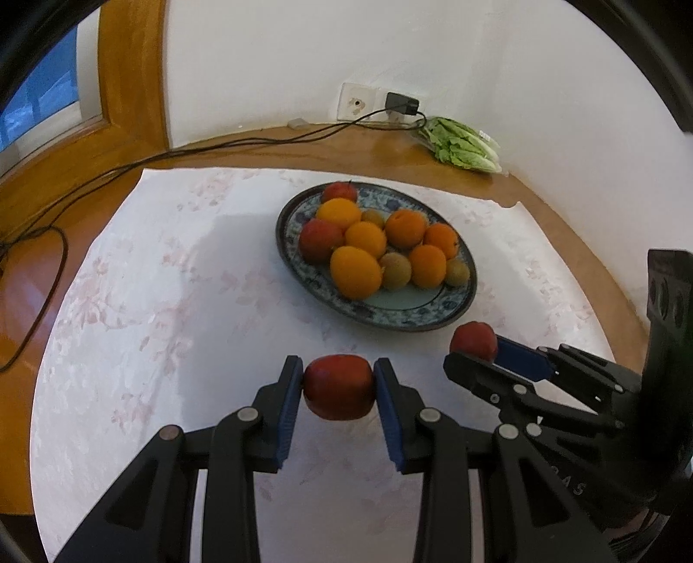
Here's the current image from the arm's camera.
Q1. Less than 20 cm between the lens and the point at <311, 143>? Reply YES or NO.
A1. NO

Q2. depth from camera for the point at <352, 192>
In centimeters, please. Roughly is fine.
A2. 22 cm

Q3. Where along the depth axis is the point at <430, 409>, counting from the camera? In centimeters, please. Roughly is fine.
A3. 8 cm

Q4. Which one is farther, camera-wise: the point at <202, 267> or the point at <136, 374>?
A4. the point at <202, 267>

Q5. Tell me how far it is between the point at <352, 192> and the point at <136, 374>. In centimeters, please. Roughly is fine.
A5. 22 cm

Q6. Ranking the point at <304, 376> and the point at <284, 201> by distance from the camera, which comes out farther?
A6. the point at <284, 201>

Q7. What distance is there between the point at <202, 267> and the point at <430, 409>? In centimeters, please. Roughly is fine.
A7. 18 cm

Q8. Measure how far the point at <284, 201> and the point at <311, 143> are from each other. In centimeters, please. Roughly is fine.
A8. 19 cm

